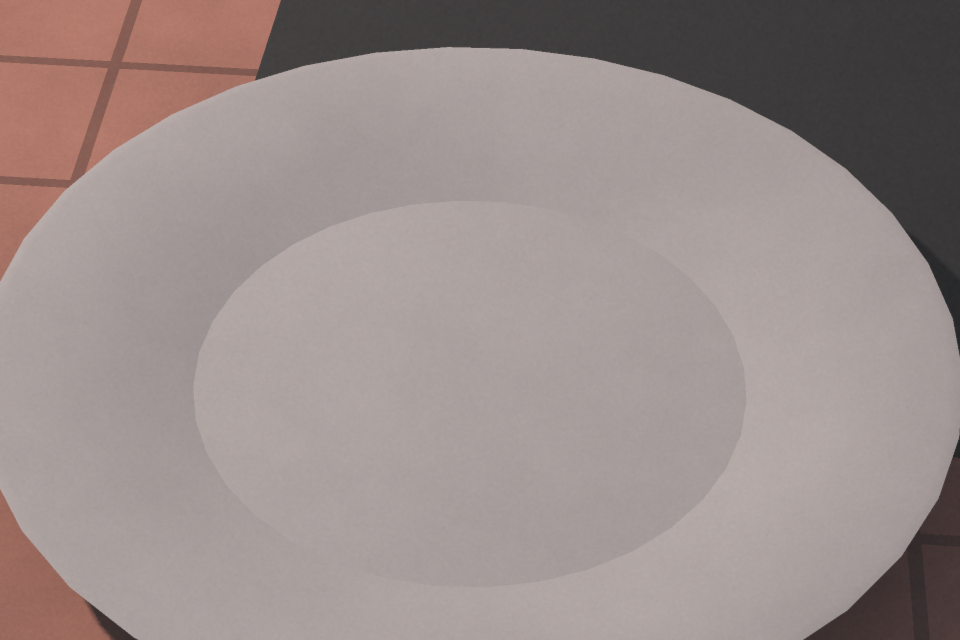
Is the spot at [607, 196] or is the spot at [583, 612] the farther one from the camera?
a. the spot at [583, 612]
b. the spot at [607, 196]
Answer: b
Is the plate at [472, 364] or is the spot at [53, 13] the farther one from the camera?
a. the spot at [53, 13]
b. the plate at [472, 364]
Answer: a
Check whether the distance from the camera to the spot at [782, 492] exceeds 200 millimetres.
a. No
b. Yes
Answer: b
